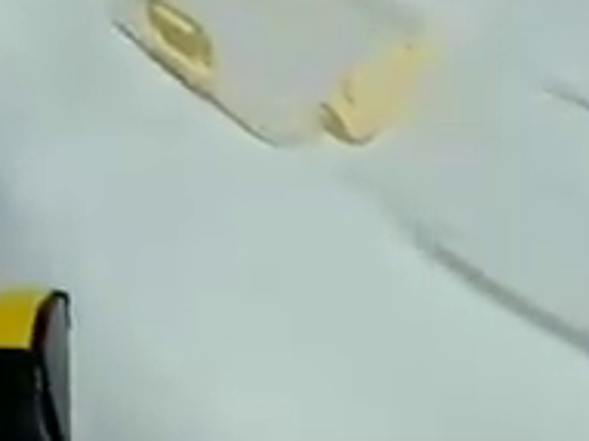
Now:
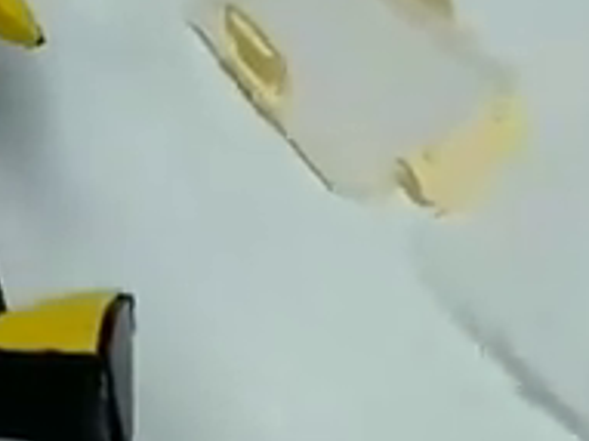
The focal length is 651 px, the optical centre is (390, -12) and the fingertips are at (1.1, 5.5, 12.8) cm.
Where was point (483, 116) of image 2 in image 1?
[396, 53]
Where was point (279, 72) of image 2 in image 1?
[202, 45]
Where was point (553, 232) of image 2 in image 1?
[475, 147]
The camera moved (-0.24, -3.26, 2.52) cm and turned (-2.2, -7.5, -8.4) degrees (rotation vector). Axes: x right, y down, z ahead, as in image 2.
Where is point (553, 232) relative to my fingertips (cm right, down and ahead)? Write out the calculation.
In image 1: (475, 147)
Lens distortion: too large to triangulate
Depth by eye ≈ 24.0 cm
Right of the camera ≈ 6.5 cm
Down from the camera ≈ 9.7 cm
From the fingertips = (right, down, depth) - fingertips = (6.5, 9.7, 24.0) - (1.1, 5.5, 12.8) = (5.4, 4.2, 11.2) cm
Between the fingers? no
